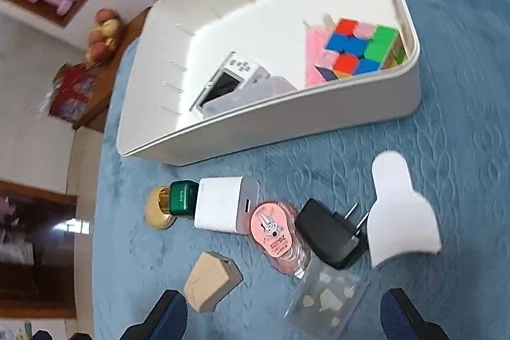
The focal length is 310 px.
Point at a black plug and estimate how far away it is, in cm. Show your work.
Location: (330, 241)
Edge pixels: (307, 201), (361, 255)
Size in the image = √((361 - 307)² + (255 - 201)²) = 76 px
True size ≈ 6.0 cm
Depth = focal length × true size / size in the image = 310 × 6.0 / 76 = 24.5 cm
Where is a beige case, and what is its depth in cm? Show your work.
Location: (213, 281)
Edge pixels: (193, 266), (225, 296)
Size in the image = √((225 - 193)² + (296 - 266)²) = 44 px
True size ≈ 4.3 cm
Depth = focal length × true size / size in the image = 310 × 4.3 / 44 = 30.3 cm
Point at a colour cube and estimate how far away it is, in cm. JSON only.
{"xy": [360, 51], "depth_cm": 20.5}
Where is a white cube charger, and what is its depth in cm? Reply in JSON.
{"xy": [226, 203], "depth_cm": 27.7}
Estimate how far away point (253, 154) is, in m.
0.30
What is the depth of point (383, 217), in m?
0.22
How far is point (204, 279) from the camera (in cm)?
28.5
